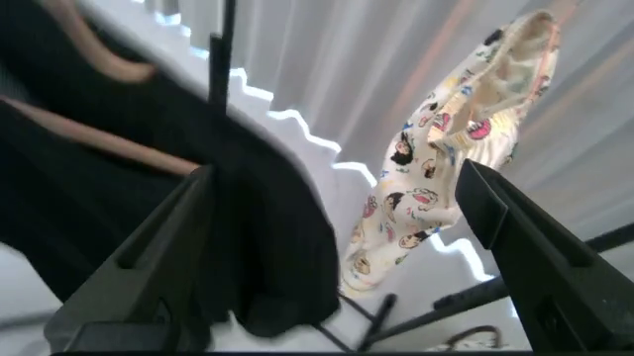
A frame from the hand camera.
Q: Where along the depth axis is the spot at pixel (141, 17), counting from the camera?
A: Approximately 5.4 ft
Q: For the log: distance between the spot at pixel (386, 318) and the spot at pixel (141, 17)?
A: Approximately 6.0 ft
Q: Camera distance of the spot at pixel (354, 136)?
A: Approximately 4.5 ft
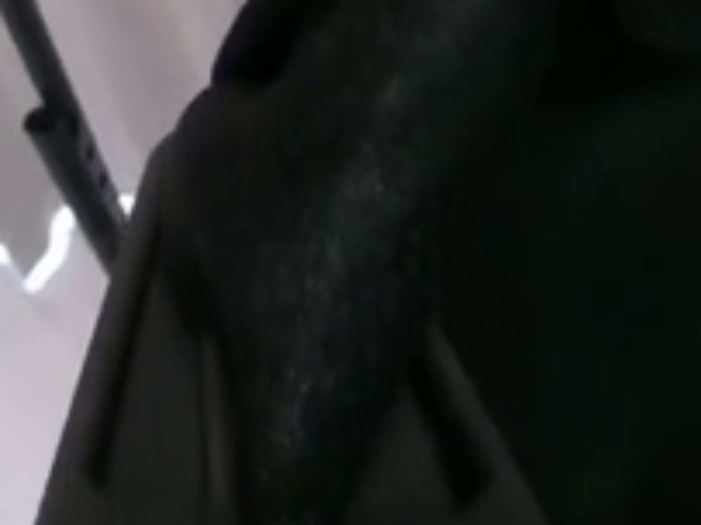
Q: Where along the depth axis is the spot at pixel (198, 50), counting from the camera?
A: Approximately 4.5 ft
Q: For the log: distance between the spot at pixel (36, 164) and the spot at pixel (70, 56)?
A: Approximately 0.6 ft
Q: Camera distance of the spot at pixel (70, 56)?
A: Approximately 4.3 ft
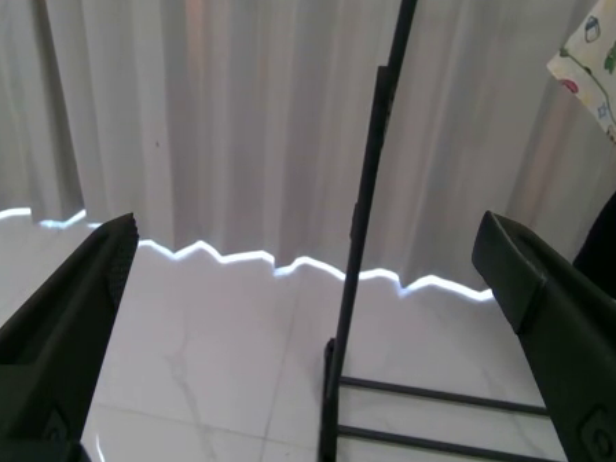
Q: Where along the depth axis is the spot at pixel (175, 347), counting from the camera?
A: Approximately 3.6 ft
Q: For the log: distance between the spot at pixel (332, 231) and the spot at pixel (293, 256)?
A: Approximately 0.5 ft
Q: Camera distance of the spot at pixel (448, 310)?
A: Approximately 4.5 ft
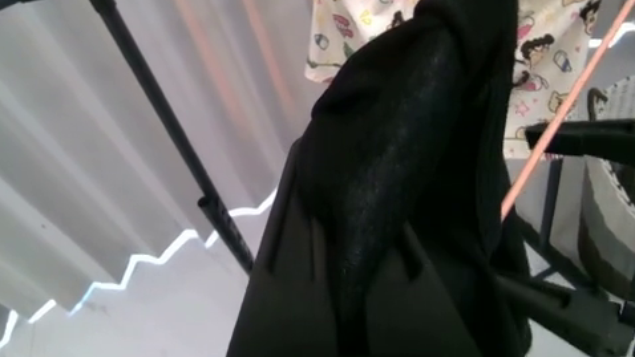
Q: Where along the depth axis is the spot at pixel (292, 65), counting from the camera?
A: Approximately 4.1 ft
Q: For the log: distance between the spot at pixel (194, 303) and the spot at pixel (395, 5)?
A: Approximately 3.7 ft
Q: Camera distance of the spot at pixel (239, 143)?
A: Approximately 4.5 ft
